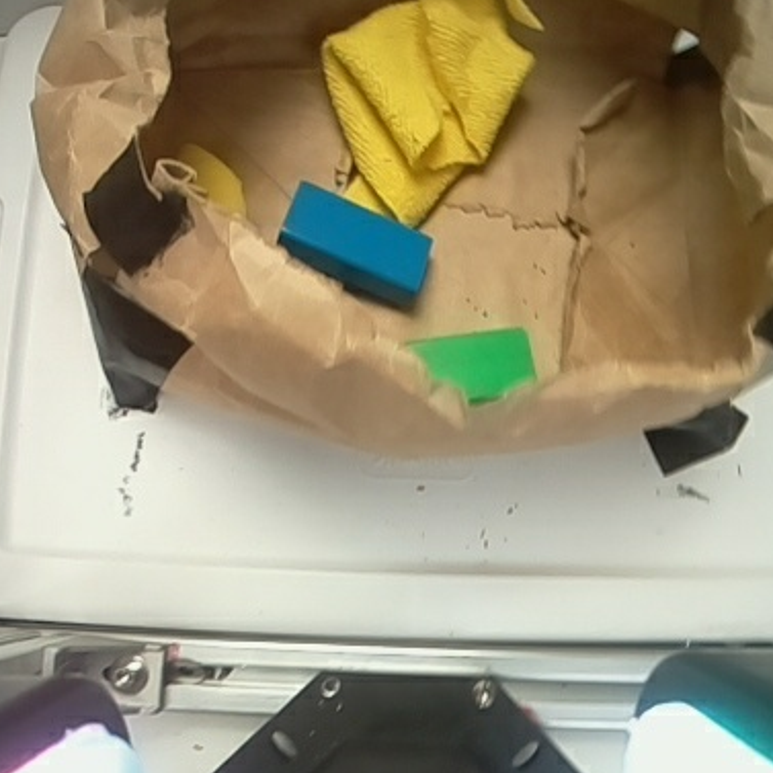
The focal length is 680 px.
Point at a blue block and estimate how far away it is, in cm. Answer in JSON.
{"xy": [355, 245], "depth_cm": 27.4}
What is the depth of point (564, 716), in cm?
26.8
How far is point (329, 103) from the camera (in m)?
0.30
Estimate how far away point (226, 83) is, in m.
0.30
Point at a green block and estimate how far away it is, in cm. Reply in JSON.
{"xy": [486, 365], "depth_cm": 27.8}
